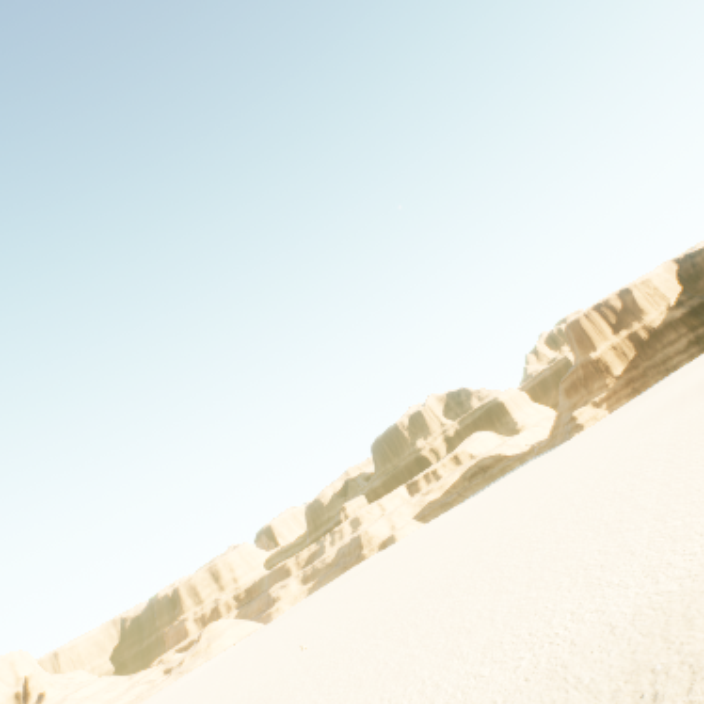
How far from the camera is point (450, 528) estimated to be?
57.0 meters

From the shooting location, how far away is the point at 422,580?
29.5 meters

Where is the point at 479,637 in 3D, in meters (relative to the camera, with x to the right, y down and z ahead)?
(2.89, 6.47, 12.83)

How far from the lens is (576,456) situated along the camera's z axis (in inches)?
1876

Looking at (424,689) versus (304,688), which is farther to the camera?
(304,688)

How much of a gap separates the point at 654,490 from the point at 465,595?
6722 mm

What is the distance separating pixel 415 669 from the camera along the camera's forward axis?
1356 centimetres

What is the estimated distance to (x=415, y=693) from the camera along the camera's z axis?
11.7 m

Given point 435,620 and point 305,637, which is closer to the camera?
point 435,620

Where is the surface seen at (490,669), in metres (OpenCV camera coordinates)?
(2.54, 5.81, 10.30)

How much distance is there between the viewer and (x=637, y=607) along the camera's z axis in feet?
29.1

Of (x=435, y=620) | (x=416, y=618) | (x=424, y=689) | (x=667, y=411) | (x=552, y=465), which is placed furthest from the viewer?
(x=552, y=465)

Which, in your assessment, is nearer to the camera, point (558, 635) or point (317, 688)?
point (558, 635)

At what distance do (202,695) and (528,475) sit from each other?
128ft

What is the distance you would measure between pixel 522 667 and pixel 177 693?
68.7 metres

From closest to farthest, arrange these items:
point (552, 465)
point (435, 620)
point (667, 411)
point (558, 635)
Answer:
point (558, 635), point (435, 620), point (667, 411), point (552, 465)

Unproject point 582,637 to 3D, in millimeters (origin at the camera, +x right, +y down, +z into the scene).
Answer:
(3744, 4639, 9058)

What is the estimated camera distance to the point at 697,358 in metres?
71.3

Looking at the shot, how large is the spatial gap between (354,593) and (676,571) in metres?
43.8

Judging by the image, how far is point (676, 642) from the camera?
6.95 meters

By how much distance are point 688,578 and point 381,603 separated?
80.8 ft

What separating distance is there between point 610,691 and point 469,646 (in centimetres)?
625

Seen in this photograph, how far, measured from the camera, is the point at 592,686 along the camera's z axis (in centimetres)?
724
